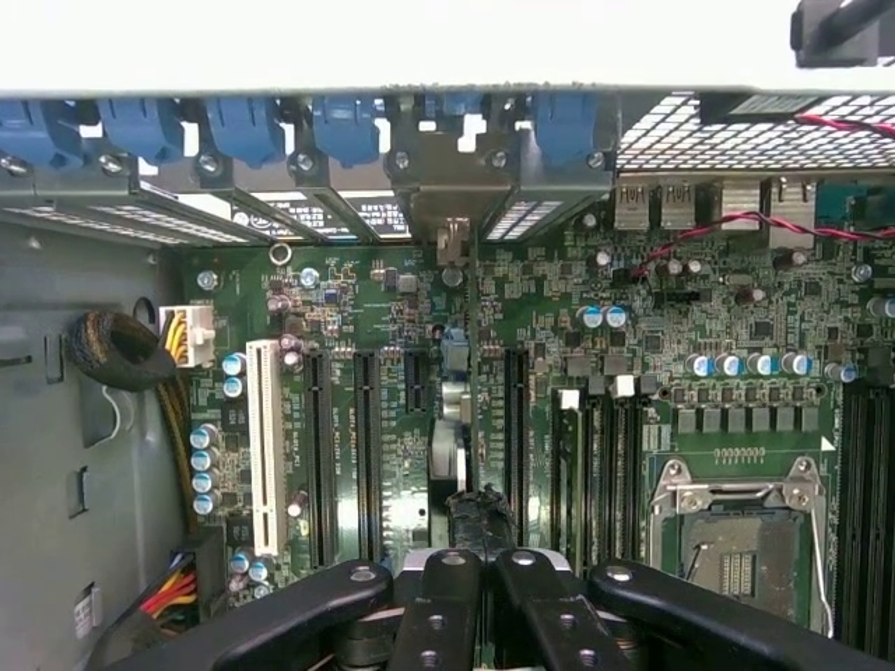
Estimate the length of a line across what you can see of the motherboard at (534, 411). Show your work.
Real size ≈ 27.4 cm
Endpoints: (192, 396), (842, 426)
Size in the image = √((842 − 192)² + (426 − 396)²) = 651 px
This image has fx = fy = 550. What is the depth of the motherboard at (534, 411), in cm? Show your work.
Depth = focal length × real size ÷ size in the image = 550 × 27.4 ÷ 651 = 23.1 cm
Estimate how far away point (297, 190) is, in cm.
12.5
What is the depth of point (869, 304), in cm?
22.8
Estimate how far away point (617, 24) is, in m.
0.074
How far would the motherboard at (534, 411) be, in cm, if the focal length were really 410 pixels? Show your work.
Depth = focal length × real size ÷ size in the image = 410 × 27.4 ÷ 651 = 17.3 cm
